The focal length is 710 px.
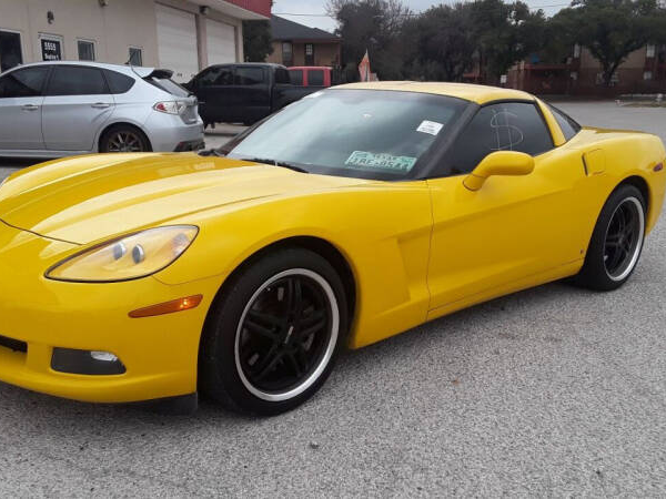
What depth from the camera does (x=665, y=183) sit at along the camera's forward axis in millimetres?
4906

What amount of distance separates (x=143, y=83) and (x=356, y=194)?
25.2 feet

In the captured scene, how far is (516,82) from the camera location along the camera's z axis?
217 feet

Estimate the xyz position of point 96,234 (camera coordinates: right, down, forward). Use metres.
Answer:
(-0.84, -0.05, 2.51)

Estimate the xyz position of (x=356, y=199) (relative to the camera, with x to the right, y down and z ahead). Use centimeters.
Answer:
(10, -21, 295)

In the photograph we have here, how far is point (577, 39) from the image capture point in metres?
54.9

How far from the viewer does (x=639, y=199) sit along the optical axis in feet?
15.0

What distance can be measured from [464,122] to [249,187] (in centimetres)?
131

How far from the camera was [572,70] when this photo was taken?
6169cm

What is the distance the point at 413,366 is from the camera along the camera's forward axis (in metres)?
3.29

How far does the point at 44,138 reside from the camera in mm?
9683

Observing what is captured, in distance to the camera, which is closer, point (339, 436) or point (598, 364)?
point (339, 436)

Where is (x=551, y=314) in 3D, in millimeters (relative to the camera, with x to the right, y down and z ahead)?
(1255, 374, 4070)

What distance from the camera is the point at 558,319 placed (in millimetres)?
3979

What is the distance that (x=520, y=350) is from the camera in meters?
3.51

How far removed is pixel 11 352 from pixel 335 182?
4.73 feet

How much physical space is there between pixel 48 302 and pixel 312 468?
3.41 feet

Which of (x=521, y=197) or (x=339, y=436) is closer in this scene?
(x=339, y=436)

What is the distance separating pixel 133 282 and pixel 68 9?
17.0 meters

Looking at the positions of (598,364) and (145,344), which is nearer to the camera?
(145,344)

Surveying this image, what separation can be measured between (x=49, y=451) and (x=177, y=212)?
940 mm

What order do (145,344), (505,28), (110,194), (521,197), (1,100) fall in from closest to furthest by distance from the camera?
(145,344), (110,194), (521,197), (1,100), (505,28)

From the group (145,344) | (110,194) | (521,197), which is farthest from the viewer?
(521,197)
